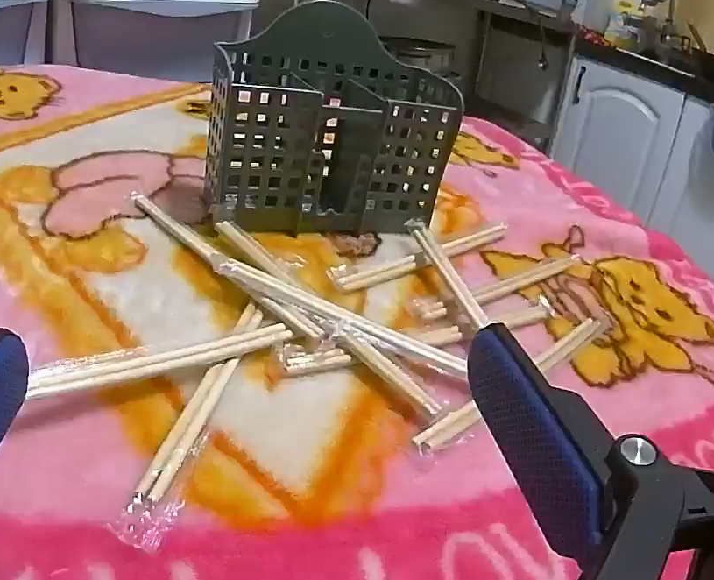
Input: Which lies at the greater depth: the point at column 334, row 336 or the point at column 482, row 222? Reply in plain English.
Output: Looking at the point at column 334, row 336 and the point at column 482, row 222, the one further back is the point at column 482, row 222.
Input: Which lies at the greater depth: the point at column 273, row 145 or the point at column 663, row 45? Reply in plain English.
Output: Looking at the point at column 273, row 145 and the point at column 663, row 45, the one further back is the point at column 663, row 45.
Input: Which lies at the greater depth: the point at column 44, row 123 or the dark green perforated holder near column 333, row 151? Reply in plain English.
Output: Looking at the point at column 44, row 123 and the dark green perforated holder near column 333, row 151, the one further back is the point at column 44, row 123.
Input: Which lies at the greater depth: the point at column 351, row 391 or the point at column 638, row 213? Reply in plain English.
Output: Looking at the point at column 351, row 391 and the point at column 638, row 213, the one further back is the point at column 638, row 213.
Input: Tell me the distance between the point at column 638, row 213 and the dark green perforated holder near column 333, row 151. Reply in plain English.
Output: The distance of the point at column 638, row 213 from the dark green perforated holder near column 333, row 151 is about 62.4 inches.
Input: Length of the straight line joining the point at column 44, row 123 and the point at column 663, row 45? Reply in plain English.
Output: Taking depth into account, the point at column 44, row 123 and the point at column 663, row 45 are 81.6 inches apart.
